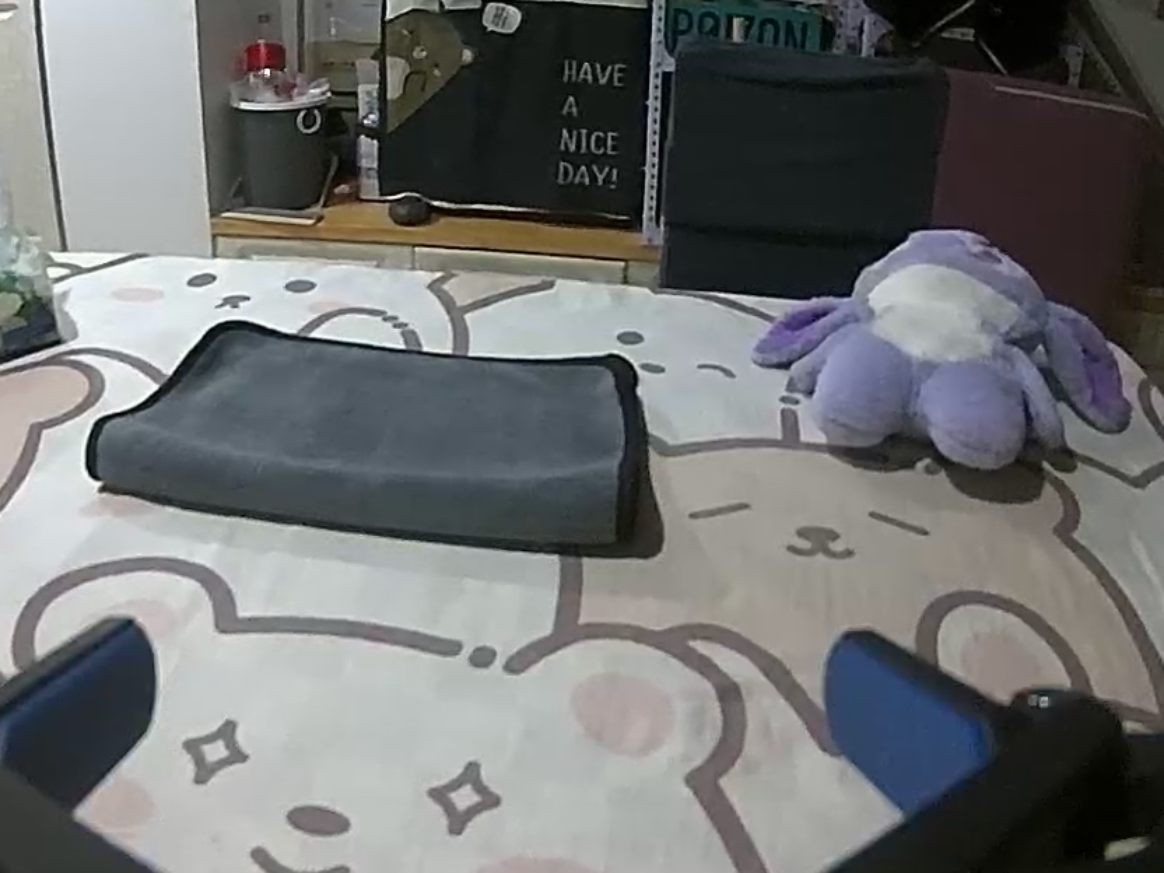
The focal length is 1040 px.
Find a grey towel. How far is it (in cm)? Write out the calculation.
Location: (265, 426)
Edges: (123, 411), (646, 459)
Size in the image = √((646 - 123)² + (459 - 411)²) = 525 px
True size ≈ 30.2 cm
Depth = focal length × true size / size in the image = 1040 × 30.2 / 525 = 59.8 cm
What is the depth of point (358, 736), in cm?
40.2
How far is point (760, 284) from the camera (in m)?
1.413
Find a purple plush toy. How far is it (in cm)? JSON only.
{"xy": [949, 344], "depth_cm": 57.6}
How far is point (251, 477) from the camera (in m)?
0.530
